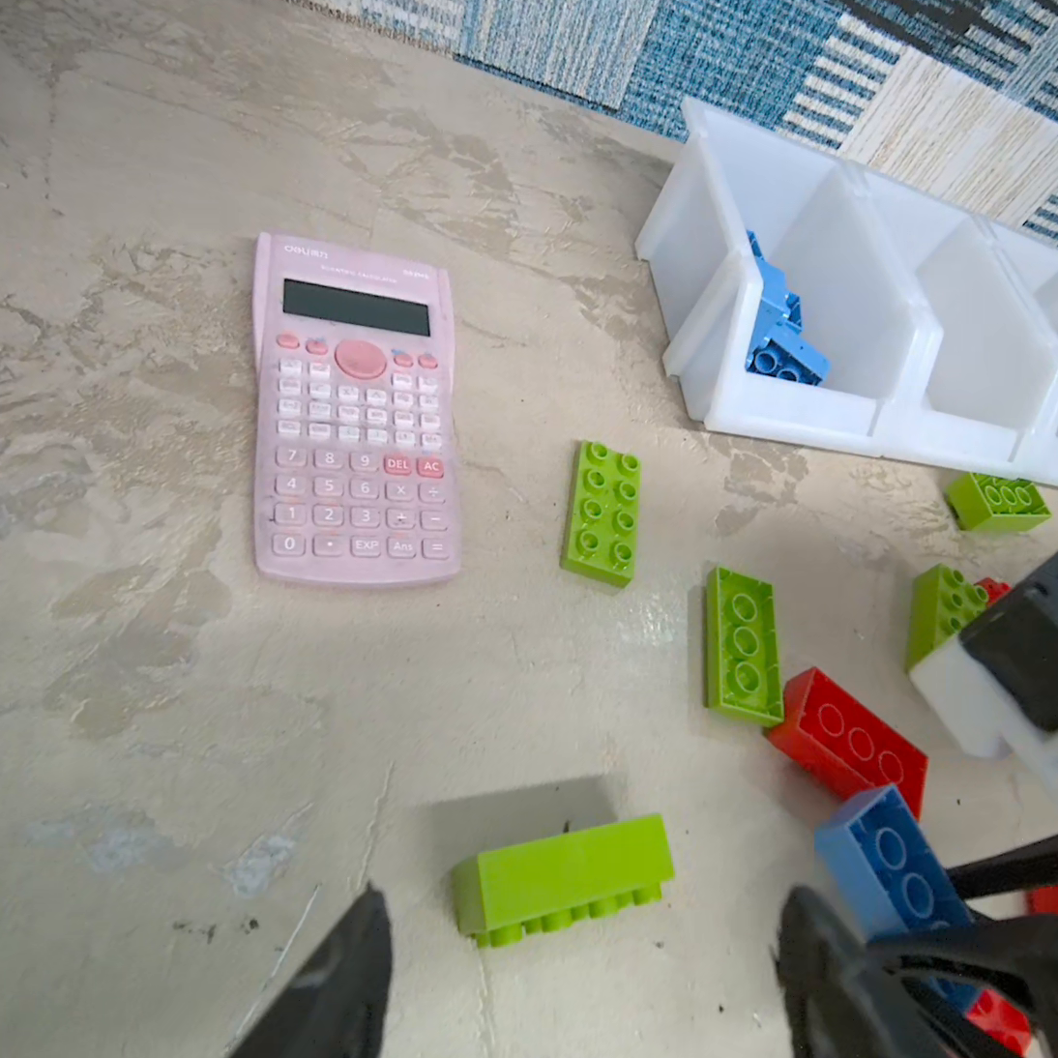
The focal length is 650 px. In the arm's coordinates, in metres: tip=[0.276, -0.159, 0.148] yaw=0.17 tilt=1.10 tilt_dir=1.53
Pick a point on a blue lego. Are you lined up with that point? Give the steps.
Blue lego: pixel (868, 843)
Going straight down, the gripper lands at: (406, 965)
Offset right in the image ~ 0.155 m
Offset up in the image ~ 0.036 m
Image right, in the arm's axes = (cos(yaw), sin(yaw)) = (cos(0.17), sin(0.17)) = (0.986, 0.169)
Image up, in the arm's axes = (-sin(yaw), cos(yaw)) = (-0.169, 0.986)
Move = offset right * image right + offset up * image up = 0.155 * (0.986, 0.169) + 0.036 * (-0.169, 0.986) = (0.147, 0.062) m
New position = tip + move = (0.276, -0.159) + (0.147, 0.062) = (0.423, -0.097) m
Length of the move = sqrt(0.147**2 + 0.062**2) = 0.160 m
Lined up (within 0.02 m)? 0.160 >= 0.02, so no
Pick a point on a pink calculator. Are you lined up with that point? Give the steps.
Pink calculator: pixel (353, 315)
Going straight down, the gripper lands at: (406, 965)
Offset right in the image ~ -0.059 m
Offset up in the image ~ 0.224 m
Image right, in the arm's axes = (cos(yaw), sin(yaw)) = (cos(0.17), sin(0.17)) = (0.986, 0.169)
Image up, in the arm's axes = (-sin(yaw), cos(yaw)) = (-0.169, 0.986)
Move = offset right * image right + offset up * image up = -0.059 * (0.986, 0.169) + 0.224 * (-0.169, 0.986) = (-0.096, 0.211) m
New position = tip + move = (0.276, -0.159) + (-0.096, 0.211) = (0.180, 0.052) m
Length of the move = sqrt((-0.096)**2 + 0.211**2) = 0.232 m
Lined up (within 0.02 m)? 0.232 >= 0.02, so no
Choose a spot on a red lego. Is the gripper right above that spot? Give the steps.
Red lego: pixel (830, 730)
Going straight down, the gripper lands at: (406, 965)
Offset right in the image ~ 0.162 m
Offset up in the image ~ 0.082 m
Image right, in the arm's axes = (cos(yaw), sin(yaw)) = (cos(0.17), sin(0.17)) = (0.986, 0.169)
Image up, in the arm's axes = (-sin(yaw), cos(yaw)) = (-0.169, 0.986)
Move = offset right * image right + offset up * image up = 0.162 * (0.986, 0.169) + 0.082 * (-0.169, 0.986) = (0.146, 0.108) m
New position = tip + move = (0.276, -0.159) + (0.146, 0.108) = (0.422, -0.051) m
Length of the move = sqrt(0.146**2 + 0.108**2) = 0.182 m
Lined up (within 0.02 m)? 0.182 >= 0.02, so no
